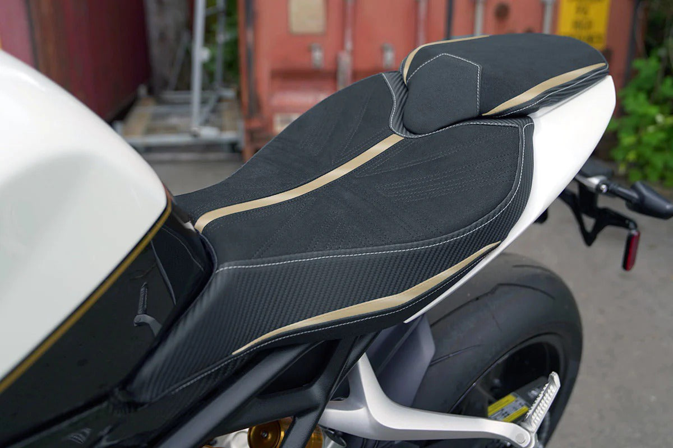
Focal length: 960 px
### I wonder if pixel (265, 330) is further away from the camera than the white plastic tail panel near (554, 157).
no

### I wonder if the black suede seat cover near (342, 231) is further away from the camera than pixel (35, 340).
yes

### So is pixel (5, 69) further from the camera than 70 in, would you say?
no

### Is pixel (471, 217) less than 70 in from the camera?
yes

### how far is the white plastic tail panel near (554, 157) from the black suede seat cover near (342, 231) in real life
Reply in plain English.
A string stretched from the black suede seat cover near (342, 231) to the white plastic tail panel near (554, 157) would measure 30.3 cm.

